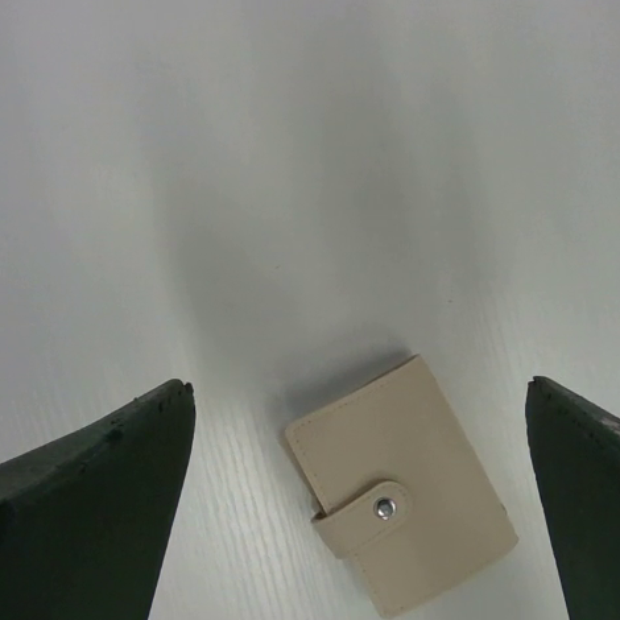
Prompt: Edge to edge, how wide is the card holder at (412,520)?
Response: 8.2 cm.

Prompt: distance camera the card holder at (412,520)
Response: 26.3 cm.

